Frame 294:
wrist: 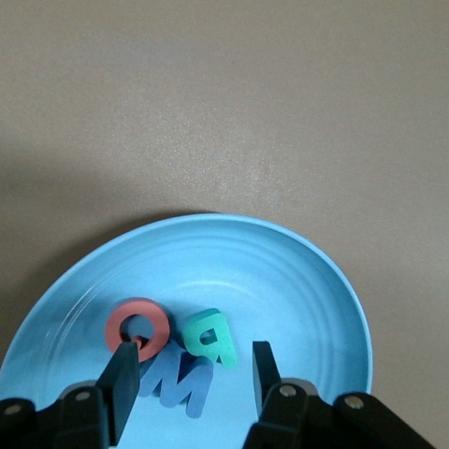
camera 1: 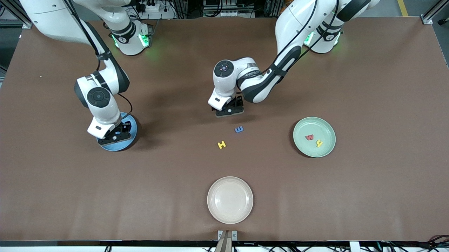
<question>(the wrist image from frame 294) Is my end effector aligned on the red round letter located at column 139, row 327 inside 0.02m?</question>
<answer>no</answer>
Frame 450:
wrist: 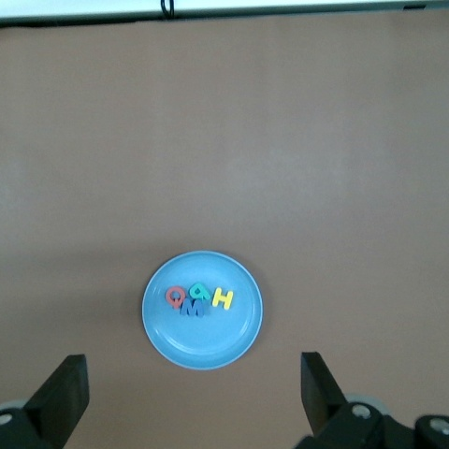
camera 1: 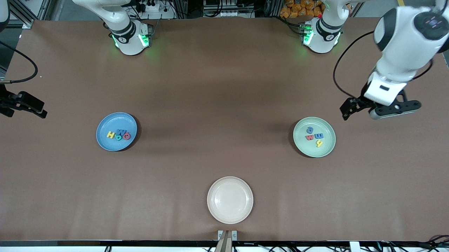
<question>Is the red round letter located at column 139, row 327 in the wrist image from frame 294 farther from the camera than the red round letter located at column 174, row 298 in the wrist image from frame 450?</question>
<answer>no</answer>
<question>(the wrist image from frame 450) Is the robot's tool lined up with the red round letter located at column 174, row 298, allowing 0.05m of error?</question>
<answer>no</answer>
